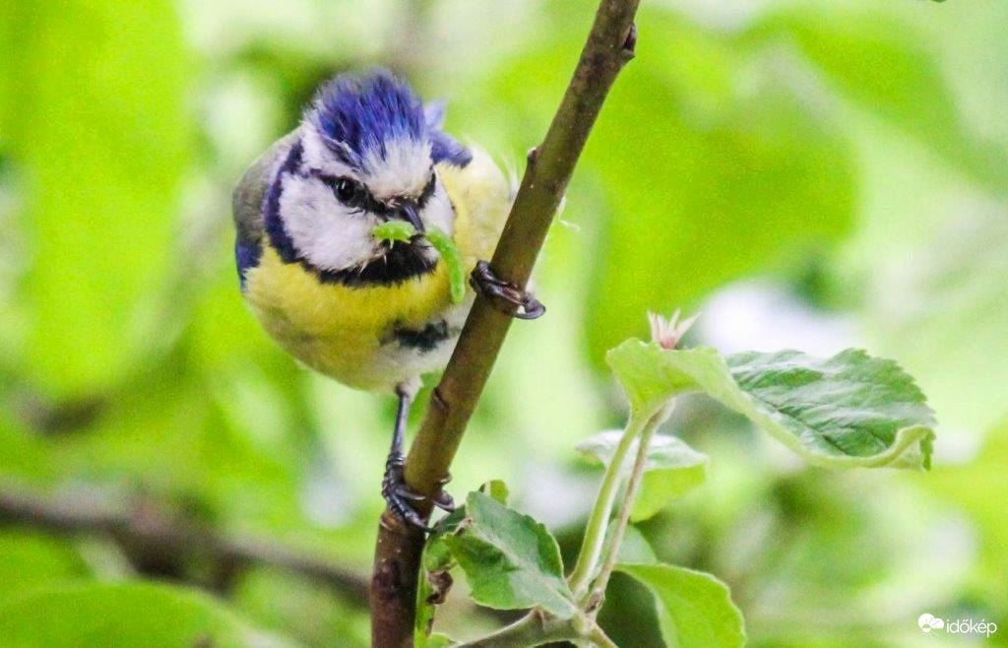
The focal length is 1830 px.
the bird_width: 0.05 m
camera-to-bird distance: 0.34 m
